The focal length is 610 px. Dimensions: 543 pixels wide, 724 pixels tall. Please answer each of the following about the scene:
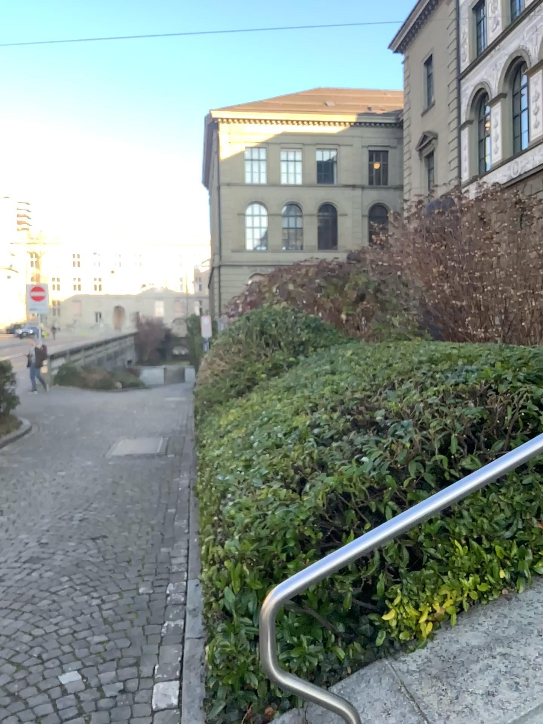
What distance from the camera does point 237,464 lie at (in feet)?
11.8

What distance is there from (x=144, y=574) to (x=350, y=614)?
219 cm

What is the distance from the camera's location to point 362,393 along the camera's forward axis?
3762 mm

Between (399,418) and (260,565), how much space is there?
38.3 inches

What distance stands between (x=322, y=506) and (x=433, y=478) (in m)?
0.46

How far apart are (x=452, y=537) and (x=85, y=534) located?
11.3 ft

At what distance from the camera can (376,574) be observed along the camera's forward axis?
247 cm

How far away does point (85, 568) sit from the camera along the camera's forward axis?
4.30 meters

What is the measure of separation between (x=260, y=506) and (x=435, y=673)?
94 centimetres

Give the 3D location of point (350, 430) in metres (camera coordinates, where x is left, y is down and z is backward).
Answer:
(-0.41, 0.39, -3.12)

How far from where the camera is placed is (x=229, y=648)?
2.58 m

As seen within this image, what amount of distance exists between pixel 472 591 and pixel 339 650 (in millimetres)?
586

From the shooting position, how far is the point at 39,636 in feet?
11.1

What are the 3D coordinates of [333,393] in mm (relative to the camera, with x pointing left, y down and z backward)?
(-425, 261, -4070)

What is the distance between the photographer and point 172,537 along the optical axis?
4.95 m

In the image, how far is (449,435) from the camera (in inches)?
101

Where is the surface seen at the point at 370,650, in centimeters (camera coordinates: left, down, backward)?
(-40, 119, -245)

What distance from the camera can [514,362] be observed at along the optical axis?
3189 millimetres
